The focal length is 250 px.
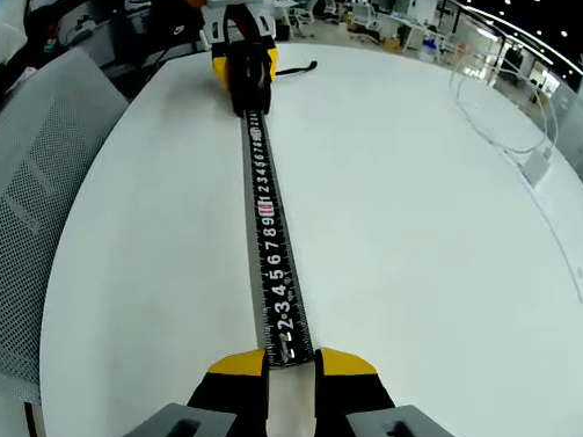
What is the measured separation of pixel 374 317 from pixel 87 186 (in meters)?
0.295

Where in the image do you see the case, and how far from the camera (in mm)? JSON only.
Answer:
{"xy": [249, 64], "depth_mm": 226}

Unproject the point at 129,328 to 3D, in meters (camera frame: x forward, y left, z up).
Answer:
(0.122, 0.106, -0.070)

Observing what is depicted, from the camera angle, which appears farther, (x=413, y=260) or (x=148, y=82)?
(x=148, y=82)

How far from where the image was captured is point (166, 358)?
0.115 meters

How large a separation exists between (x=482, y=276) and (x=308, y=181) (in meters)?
0.171

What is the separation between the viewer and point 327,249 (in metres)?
0.166

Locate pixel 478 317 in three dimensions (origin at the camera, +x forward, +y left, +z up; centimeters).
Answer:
(13.5, -14.1, -7.3)

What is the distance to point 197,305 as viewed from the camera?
13.7 cm

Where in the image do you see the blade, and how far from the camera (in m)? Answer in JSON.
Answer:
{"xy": [270, 270], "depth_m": 0.143}

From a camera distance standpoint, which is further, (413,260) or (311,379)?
(413,260)

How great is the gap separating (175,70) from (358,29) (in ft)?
15.054

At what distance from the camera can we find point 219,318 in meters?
0.134

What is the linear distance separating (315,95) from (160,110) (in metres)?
0.216

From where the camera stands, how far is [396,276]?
155mm

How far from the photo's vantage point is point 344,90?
32.1 centimetres

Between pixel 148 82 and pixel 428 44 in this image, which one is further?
pixel 428 44

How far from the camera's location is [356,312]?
14.0cm

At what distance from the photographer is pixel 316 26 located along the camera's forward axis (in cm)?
348.8
